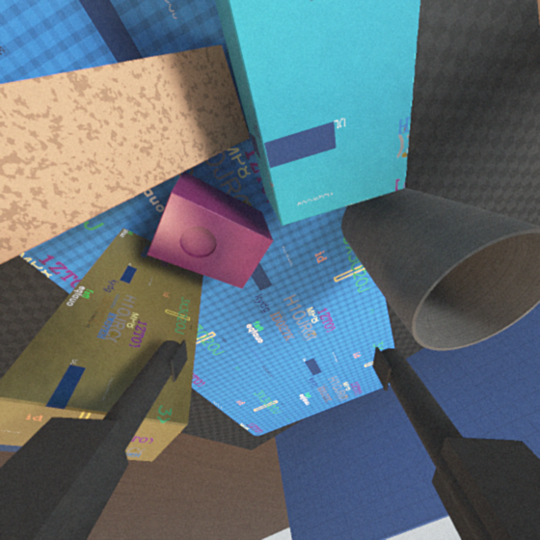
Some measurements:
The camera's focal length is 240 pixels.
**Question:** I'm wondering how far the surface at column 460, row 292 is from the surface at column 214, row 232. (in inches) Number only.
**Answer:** 7.8

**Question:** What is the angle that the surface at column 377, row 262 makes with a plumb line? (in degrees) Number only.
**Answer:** 5

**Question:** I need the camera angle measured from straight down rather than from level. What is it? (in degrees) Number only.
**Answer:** 35

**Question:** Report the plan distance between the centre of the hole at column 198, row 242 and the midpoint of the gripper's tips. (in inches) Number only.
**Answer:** 2.1

